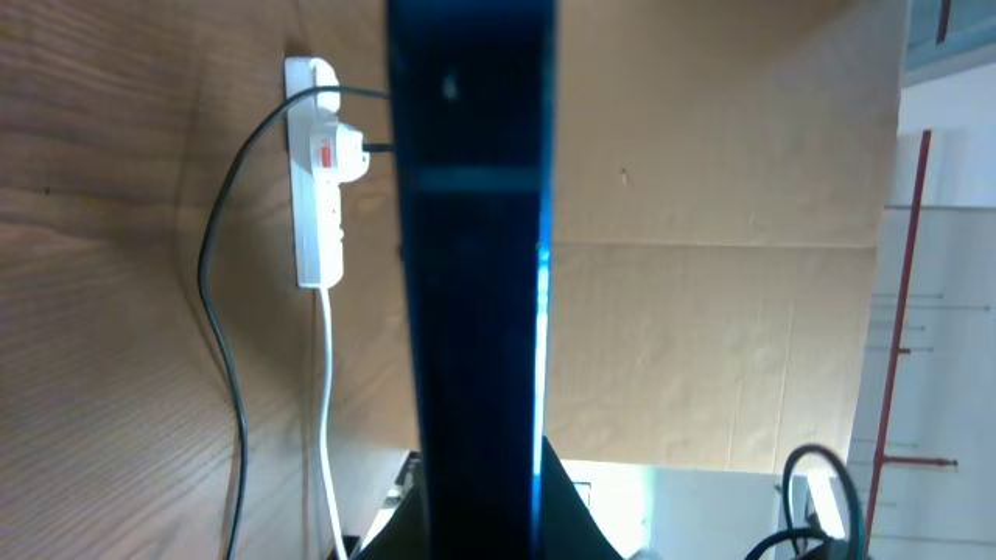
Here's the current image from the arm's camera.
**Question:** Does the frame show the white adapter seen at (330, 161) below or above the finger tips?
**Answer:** above

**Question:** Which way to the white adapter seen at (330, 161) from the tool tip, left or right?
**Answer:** left

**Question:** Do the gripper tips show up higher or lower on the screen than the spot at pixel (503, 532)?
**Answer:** higher

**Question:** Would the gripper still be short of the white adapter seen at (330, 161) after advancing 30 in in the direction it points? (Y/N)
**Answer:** N

